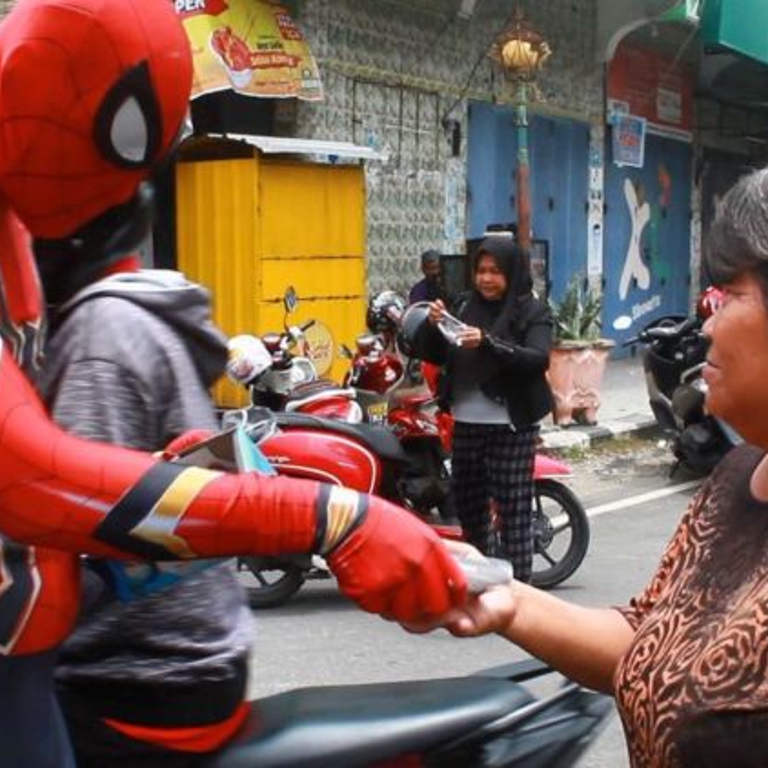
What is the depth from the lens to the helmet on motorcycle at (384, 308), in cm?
739.8
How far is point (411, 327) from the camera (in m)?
5.621
